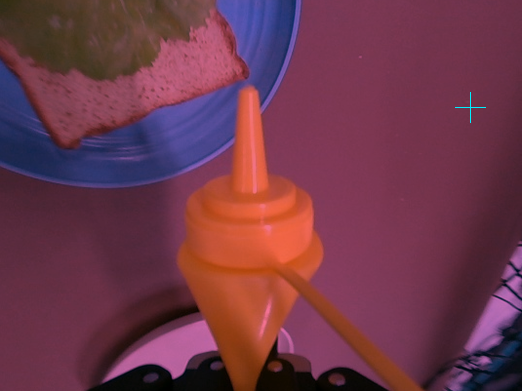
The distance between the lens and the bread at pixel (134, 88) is twenty-one centimetres.
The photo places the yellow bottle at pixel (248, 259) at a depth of ten centimetres.
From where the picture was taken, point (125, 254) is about twenty-nine centimetres away.
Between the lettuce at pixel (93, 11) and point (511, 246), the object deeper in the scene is point (511, 246).
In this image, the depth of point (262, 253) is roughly ten centimetres.
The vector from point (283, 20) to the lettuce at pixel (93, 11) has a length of ten centimetres.
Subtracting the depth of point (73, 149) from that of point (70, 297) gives seven centimetres.
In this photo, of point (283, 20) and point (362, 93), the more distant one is point (362, 93).
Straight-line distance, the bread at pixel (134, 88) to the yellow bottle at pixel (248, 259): fifteen centimetres.
